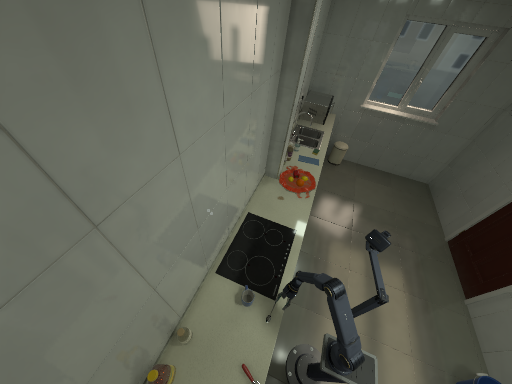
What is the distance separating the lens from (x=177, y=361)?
3.452 feet

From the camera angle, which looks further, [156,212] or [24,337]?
[156,212]

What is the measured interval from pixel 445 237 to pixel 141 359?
367.4 cm

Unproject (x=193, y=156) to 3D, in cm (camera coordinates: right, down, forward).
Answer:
(-22.9, -13.0, 71.9)

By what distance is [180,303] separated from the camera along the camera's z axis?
1.076m

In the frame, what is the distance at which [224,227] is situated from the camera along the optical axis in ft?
4.528

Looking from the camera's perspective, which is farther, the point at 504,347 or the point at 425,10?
the point at 425,10

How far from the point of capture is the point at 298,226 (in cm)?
170.7

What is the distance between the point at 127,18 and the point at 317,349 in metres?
2.385

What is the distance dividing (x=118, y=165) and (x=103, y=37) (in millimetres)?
237

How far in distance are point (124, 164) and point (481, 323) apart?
3259 millimetres

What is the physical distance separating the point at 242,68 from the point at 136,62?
549 millimetres

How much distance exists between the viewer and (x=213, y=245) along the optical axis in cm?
128.2

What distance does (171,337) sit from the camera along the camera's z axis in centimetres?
108.7

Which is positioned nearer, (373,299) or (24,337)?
(24,337)

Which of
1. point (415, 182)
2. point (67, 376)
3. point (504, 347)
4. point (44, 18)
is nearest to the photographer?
point (44, 18)

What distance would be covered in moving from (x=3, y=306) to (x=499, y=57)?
4153 mm

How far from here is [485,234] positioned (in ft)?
7.295

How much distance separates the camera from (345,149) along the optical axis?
11.195 feet

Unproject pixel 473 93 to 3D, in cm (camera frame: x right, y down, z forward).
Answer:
(281.5, -127.5, 254.0)

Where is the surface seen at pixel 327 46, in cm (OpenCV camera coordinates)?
(101.2, -205.9, 277.8)

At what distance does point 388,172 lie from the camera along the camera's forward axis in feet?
12.003

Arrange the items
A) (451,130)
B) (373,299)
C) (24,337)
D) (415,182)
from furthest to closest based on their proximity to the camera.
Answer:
(415,182), (451,130), (373,299), (24,337)
